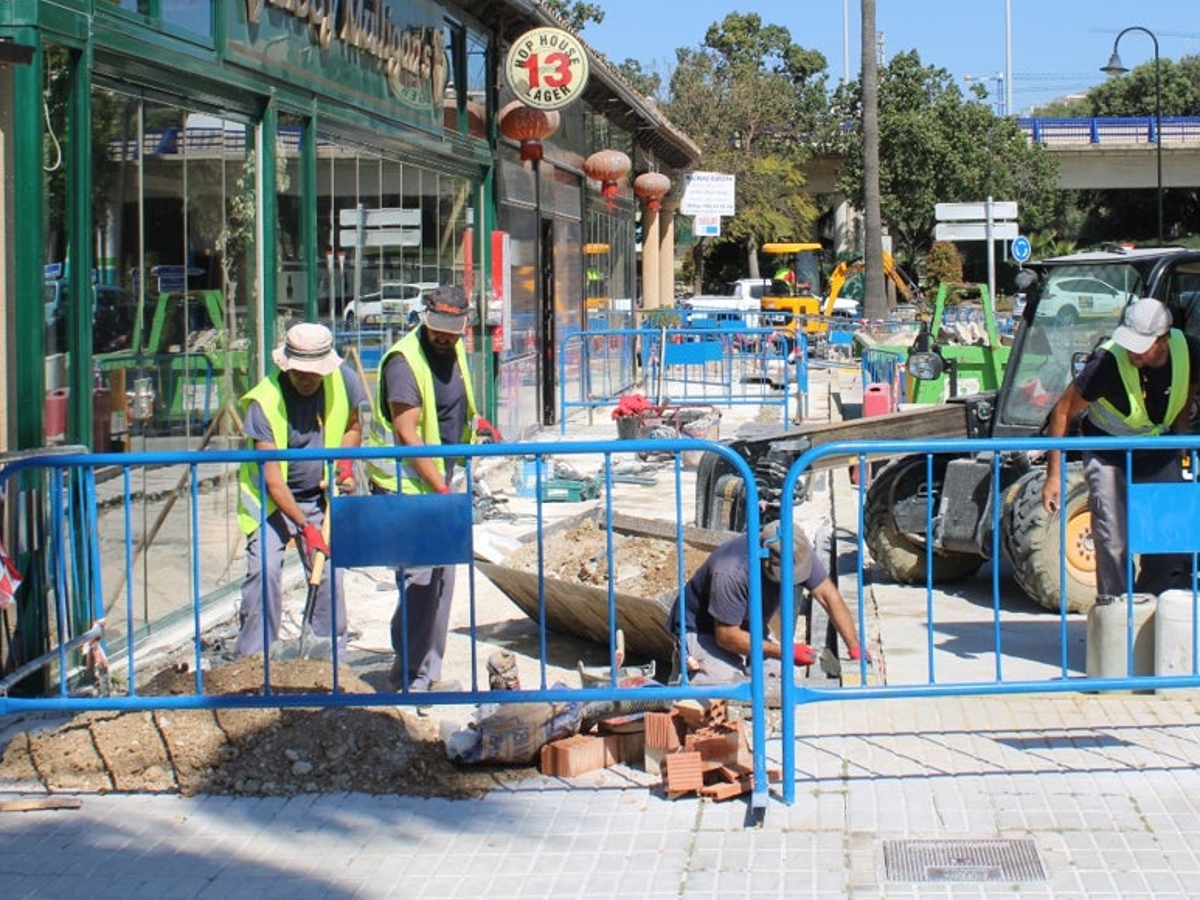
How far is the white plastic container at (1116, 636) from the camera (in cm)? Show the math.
Endpoints: (1120, 596), (1120, 677)
Actual span ≈ 32.1 cm
Span in the image = 677 − 596 = 81 px
Focal length ≈ 1690 px
Distance = focal length × actual span ÷ span in the image = 1690 × 32.1 ÷ 81 = 669.7 cm
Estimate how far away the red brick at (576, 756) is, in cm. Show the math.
Endpoints: (539, 766), (608, 746)
Actual span ≈ 25.2 cm
Span in the image = √((608 − 539)² + (766 − 746)²) = 72 px
Distance = focal length × actual span ÷ span in the image = 1690 × 25.2 ÷ 72 = 591.5 cm
